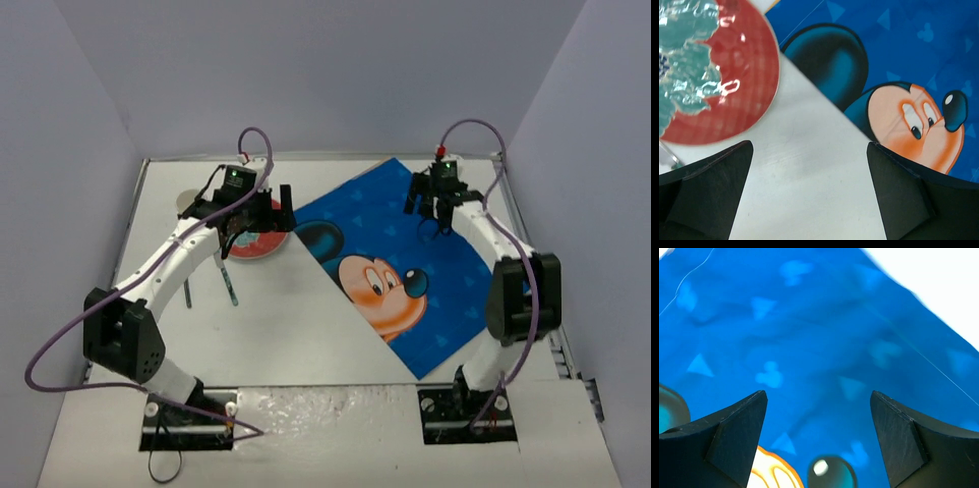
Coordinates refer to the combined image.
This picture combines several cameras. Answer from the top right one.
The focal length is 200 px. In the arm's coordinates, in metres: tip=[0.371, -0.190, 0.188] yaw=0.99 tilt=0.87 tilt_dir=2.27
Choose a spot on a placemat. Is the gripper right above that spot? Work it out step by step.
Placemat: at (899, 65)
Spot straight below the gripper: (779, 128)
Error right in the picture ≈ 0.217 m
Error up in the picture ≈ 0.112 m
Picture right, in the arm's axes = (cos(yaw), sin(yaw)) = (cos(0.99), sin(0.99)) = (0.549, 0.836)
Picture up, in the arm's axes = (-sin(yaw), cos(yaw)) = (-0.836, 0.549)
Move = error right · picture right + error up · picture up = 0.217 · (0.549, 0.836) + 0.112 · (-0.836, 0.549) = (0.026, 0.243) m
Target = tip + move = (0.371, -0.190) + (0.026, 0.243) = (0.397, 0.053) m
Distance to move = √(0.026² + 0.243²) = 0.244 m
Lined up (within 0.02 m)? 0.244 ≥ 0.02, so no
